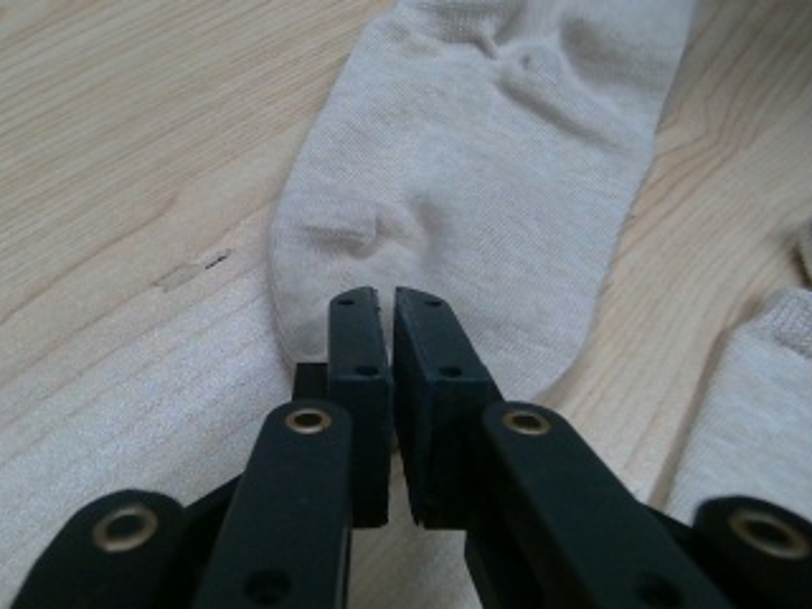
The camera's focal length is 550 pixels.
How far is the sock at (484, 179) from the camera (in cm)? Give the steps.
True span ≈ 8.1 cm
Endpoints: (314, 132), (622, 218)
Span in the image = √((622 − 314)² + (218 − 132)²) = 320 px
Distance from the camera = focal length × true span / span in the image = 550 × 8.1 / 320 = 13.9 cm
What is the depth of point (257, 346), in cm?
11.6
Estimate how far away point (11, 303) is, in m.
0.118
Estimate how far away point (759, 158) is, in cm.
15.1
